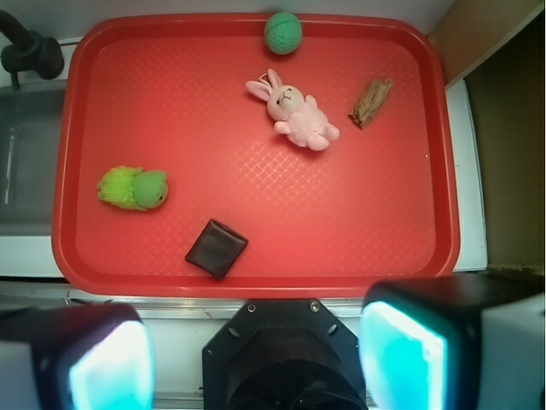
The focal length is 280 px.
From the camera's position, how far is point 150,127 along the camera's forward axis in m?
0.299

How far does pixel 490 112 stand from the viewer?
290mm

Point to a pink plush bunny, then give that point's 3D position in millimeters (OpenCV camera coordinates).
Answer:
(294, 112), at (35, -96, 278)

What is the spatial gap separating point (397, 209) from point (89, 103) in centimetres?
35.7

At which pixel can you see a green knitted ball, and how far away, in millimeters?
(281, 32), 286 millimeters

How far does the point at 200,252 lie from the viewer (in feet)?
0.873

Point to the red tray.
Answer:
[374, 222]

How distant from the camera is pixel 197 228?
0.292m

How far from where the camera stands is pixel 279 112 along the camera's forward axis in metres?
0.283

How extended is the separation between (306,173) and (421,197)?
130 millimetres

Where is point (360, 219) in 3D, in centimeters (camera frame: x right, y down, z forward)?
(10.7, 1.1, 29.7)

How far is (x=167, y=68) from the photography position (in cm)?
30.5

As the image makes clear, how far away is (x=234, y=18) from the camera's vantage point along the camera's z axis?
11.78 inches

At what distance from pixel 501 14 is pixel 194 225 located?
345mm

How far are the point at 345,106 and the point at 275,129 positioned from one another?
8.6cm

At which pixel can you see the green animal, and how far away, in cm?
(134, 189), 26.9 cm

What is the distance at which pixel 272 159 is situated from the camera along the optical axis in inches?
11.79

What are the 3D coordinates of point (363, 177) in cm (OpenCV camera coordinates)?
(11.2, -3.4, 30.1)

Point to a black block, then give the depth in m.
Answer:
[216,248], 0.266 m
